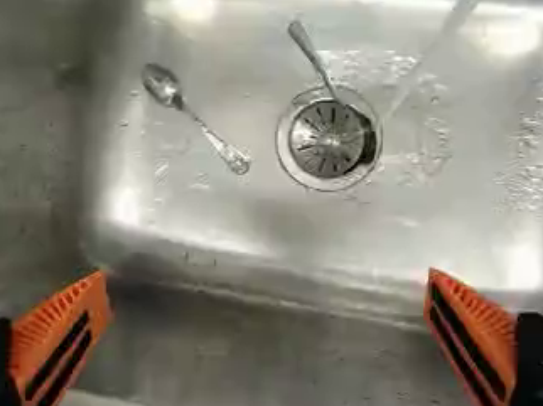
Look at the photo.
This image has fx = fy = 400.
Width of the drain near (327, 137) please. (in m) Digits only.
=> 0.108
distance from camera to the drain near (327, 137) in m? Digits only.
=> 0.435
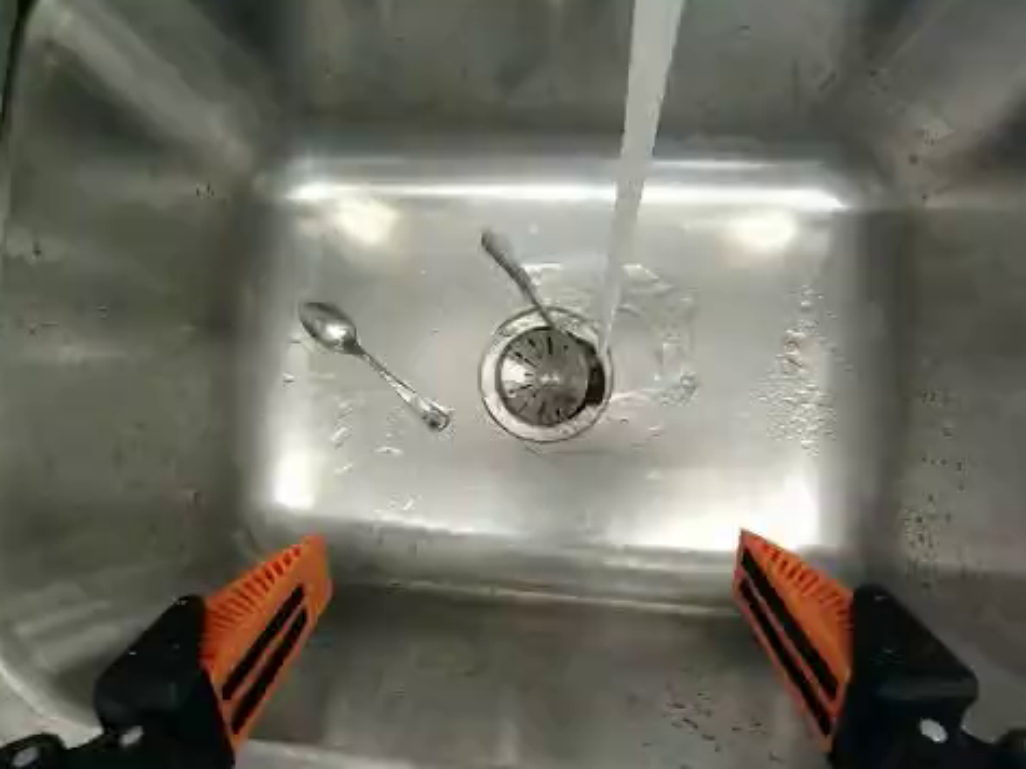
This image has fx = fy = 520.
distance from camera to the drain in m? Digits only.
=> 0.439
